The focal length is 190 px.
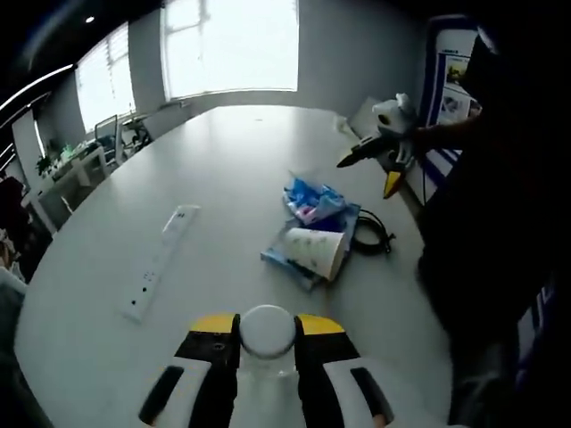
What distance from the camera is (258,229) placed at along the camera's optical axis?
0.380 m

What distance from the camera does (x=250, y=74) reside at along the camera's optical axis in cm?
175.7

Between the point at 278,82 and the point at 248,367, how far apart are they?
8.147 ft

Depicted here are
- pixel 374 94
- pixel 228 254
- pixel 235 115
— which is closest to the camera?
pixel 228 254

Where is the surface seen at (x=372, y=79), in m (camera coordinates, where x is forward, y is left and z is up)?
(1.462, -1.032, 1.623)

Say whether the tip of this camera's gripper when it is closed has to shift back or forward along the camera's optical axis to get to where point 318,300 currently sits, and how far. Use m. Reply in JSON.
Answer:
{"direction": "forward", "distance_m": 0.150}

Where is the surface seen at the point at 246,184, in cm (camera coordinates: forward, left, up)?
(49.2, 9.0, 10.8)

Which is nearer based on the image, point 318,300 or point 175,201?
point 318,300

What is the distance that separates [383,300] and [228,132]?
0.889 meters

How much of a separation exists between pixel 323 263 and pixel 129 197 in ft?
2.127

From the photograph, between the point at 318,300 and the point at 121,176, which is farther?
the point at 121,176

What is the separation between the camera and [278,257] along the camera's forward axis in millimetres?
325

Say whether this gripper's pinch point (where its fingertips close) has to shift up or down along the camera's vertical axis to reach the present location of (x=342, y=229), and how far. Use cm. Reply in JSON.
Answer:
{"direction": "up", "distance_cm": 4.1}

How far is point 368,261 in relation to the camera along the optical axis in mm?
316

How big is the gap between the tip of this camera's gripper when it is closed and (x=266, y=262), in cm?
20.4

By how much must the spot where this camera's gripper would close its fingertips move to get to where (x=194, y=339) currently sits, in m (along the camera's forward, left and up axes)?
(-0.055, 0.037, -0.003)

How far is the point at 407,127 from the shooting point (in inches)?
9.92

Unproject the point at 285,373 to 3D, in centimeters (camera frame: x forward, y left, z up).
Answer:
(19.9, -0.6, -20.2)

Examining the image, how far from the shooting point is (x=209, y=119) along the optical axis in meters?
1.061

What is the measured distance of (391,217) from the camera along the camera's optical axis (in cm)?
39.3

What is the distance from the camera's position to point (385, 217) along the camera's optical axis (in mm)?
394

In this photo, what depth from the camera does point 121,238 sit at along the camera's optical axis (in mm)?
372

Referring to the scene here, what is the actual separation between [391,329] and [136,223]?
0.621 metres

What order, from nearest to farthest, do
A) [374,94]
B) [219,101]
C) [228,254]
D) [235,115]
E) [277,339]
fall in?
[277,339]
[228,254]
[235,115]
[374,94]
[219,101]

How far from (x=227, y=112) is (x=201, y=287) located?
1.247 meters

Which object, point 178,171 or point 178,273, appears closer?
point 178,273

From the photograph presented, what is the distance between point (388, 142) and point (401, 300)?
315 millimetres
